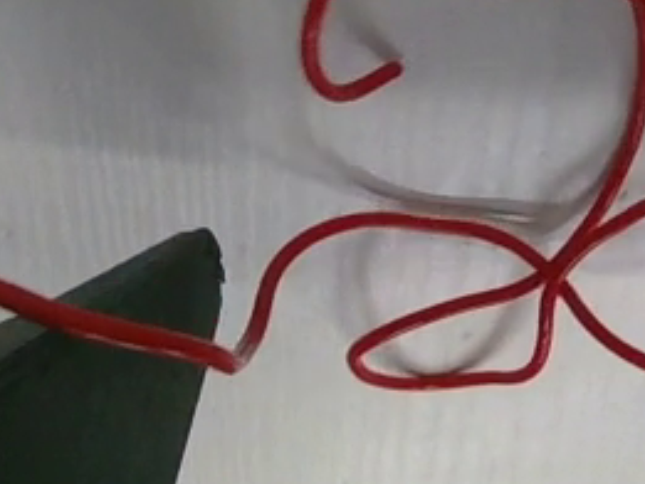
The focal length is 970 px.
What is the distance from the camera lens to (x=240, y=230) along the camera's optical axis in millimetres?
182

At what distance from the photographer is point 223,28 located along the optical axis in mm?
154

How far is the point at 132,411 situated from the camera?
124 mm

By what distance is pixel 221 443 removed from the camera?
223mm

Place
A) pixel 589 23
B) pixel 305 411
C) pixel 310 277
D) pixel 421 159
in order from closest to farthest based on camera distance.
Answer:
pixel 589 23 → pixel 421 159 → pixel 310 277 → pixel 305 411

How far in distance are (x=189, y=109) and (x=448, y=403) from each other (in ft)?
0.279

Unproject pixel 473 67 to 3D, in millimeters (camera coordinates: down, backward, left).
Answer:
(-28, -153, -24)

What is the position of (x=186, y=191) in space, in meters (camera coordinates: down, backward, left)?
(-0.009, -0.177, 0.023)

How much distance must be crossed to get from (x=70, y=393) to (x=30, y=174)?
79 millimetres

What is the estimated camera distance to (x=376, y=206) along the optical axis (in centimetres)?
17.4

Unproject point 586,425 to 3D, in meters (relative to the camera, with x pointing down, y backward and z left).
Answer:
(0.040, -0.207, -0.056)

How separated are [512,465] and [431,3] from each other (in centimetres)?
11.6

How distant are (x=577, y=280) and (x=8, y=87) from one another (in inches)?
4.08

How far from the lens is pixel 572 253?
0.174 m

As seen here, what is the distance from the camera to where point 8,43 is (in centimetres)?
16.1

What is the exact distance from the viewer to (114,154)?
0.569ft

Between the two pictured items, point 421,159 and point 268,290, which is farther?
point 268,290

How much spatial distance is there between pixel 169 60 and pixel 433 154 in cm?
4.5

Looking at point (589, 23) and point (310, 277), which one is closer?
point (589, 23)

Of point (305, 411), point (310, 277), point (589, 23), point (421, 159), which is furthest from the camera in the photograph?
point (305, 411)

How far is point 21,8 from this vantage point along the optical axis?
0.157 m

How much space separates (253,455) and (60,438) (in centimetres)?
12.3
